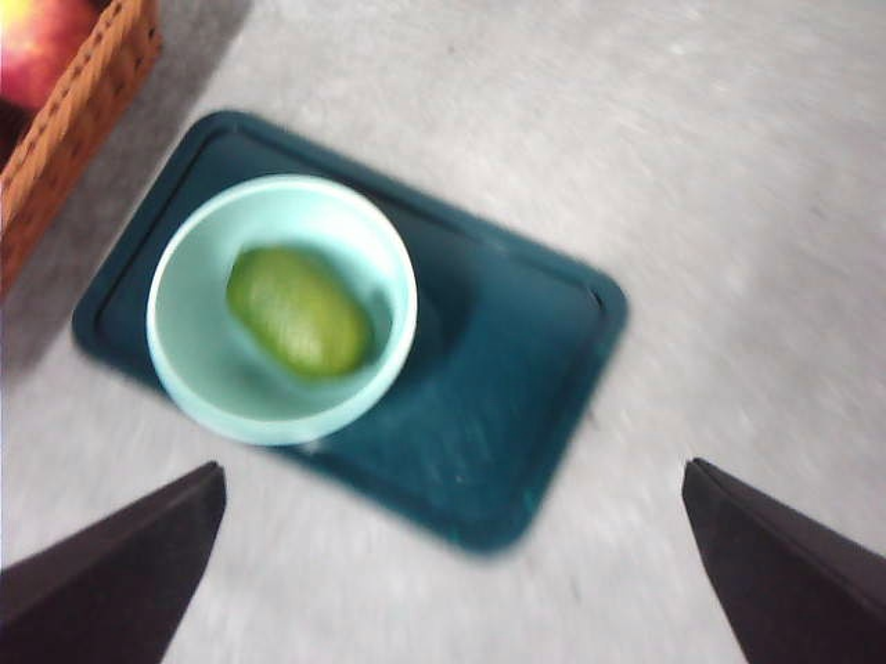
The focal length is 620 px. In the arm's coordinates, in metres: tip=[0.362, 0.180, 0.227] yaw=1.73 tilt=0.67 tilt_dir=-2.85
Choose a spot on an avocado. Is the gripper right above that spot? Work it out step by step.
Avocado: at (299, 310)
Where the gripper would land: (493, 501)
Gap right in the image: about -0.084 m
Gap up in the image: about 0.080 m
Image right, in the arm's axes = (cos(yaw), sin(yaw)) = (cos(1.73), sin(1.73)) = (-0.159, 0.987)
Image up, in the arm's axes = (-sin(yaw), cos(yaw)) = (-0.987, -0.159)
Move = gap right * image right + gap up * image up = -0.084 * (-0.159, 0.987) + 0.080 * (-0.987, -0.159) = (-0.066, -0.096) m
New position = tip + move = (0.362, 0.180) + (-0.066, -0.096) = (0.296, 0.084) m
Distance to move = sqrt((-0.066)^2 + (-0.096)^2) = 0.116 m
Lined up (within 0.02 m)? 0.116 >= 0.02, so no
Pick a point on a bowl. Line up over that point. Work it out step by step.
Bowl: at (194, 372)
Where the gripper would land: (493, 501)
Gap right in the image: about -0.133 m
Gap up in the image: about 0.054 m
Image right, in the arm's axes = (cos(yaw), sin(yaw)) = (cos(1.73), sin(1.73)) = (-0.159, 0.987)
Image up, in the arm's axes = (-sin(yaw), cos(yaw)) = (-0.987, -0.159)
Move = gap right * image right + gap up * image up = -0.133 * (-0.159, 0.987) + 0.054 * (-0.987, -0.159) = (-0.032, -0.140) m
New position = tip + move = (0.362, 0.180) + (-0.032, -0.140) = (0.330, 0.040) m
Distance to move = sqrt((-0.032)^2 + (-0.140)^2) = 0.144 m
Lined up before the move (within 0.02 m)? 0.144 >= 0.02, so no
